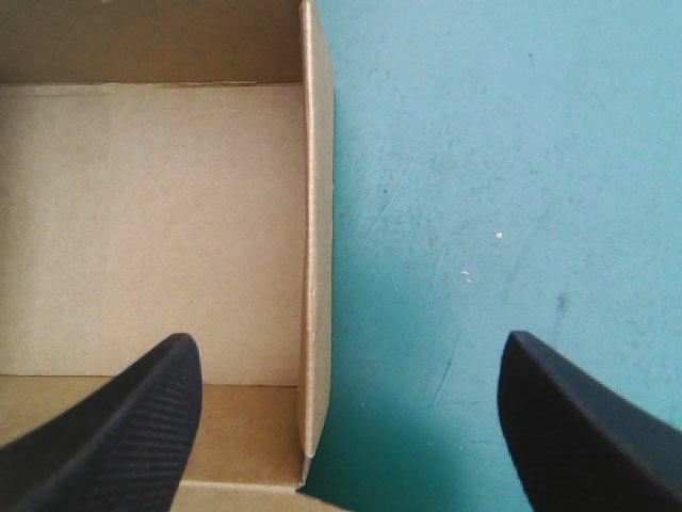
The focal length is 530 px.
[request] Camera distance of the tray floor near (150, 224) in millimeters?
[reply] 319 millimeters
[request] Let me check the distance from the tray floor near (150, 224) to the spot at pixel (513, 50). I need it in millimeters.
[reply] 240 millimeters
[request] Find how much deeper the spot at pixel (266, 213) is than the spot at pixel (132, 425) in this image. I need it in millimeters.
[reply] 227 millimeters
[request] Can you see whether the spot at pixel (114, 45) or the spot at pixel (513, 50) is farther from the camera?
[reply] the spot at pixel (513, 50)
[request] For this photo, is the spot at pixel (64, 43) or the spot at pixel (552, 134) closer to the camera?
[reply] the spot at pixel (64, 43)
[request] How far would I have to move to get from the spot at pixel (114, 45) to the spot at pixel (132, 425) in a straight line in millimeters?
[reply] 226 millimeters
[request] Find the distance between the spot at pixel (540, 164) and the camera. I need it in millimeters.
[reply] 309 millimeters
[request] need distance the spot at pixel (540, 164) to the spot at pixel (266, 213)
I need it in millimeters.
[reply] 163 millimeters
